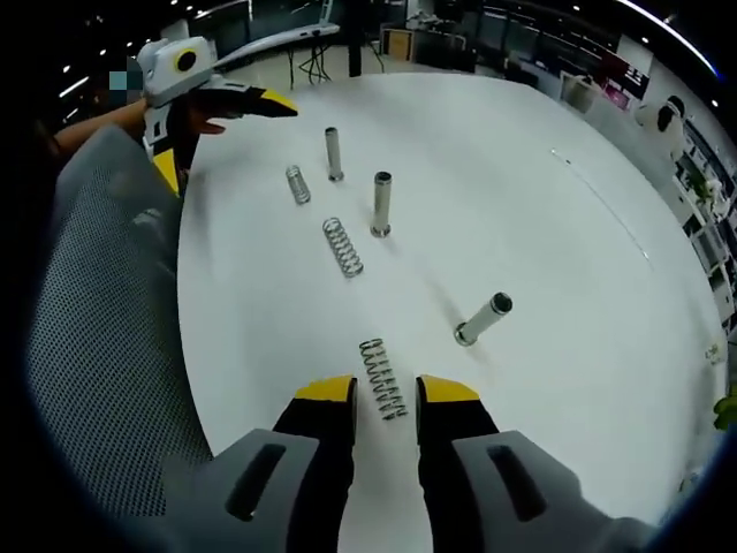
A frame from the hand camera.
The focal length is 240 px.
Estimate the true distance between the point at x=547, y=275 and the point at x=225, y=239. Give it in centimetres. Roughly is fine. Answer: 30 cm.
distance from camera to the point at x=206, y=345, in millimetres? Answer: 148 mm.
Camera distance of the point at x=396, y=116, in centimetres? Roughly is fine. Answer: 33 cm.
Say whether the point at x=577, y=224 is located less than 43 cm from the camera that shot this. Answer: Yes.
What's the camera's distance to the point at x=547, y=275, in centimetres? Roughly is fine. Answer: 18 cm.
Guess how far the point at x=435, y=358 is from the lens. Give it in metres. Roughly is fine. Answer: 0.15 m.
